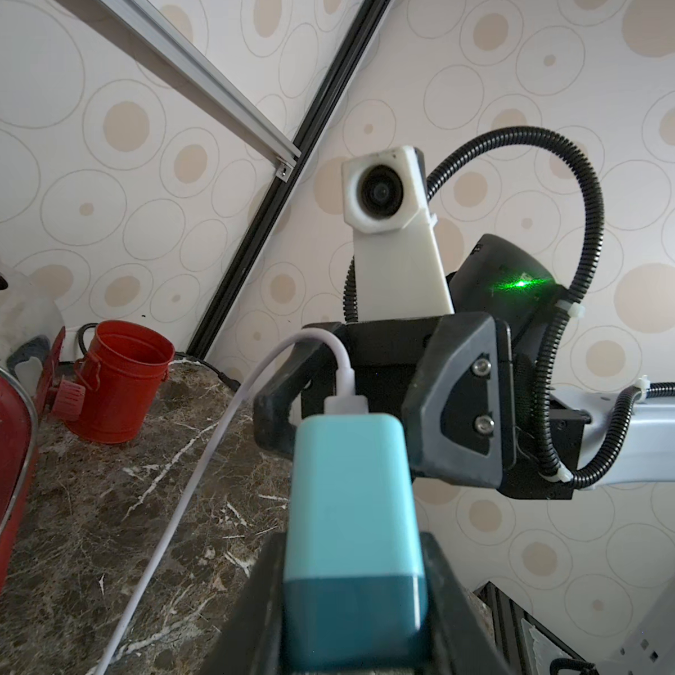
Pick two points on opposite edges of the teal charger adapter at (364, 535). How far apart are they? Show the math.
Real size ≈ 2.6 cm
Opposite edges: (285, 537), (418, 534)
Size in the image = √((418 − 285)² + (537 − 534)²) = 133 px
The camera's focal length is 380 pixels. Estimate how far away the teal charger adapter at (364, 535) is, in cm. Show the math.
Distance = focal length × real size ÷ size in the image = 380 × 2.6 ÷ 133 = 7.4 cm
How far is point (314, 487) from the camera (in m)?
0.078
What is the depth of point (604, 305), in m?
0.619
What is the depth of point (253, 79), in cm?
57.2
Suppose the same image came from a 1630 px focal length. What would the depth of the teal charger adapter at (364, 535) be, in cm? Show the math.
Distance = focal length × real size ÷ size in the image = 1630 × 2.6 ÷ 133 = 31.9 cm
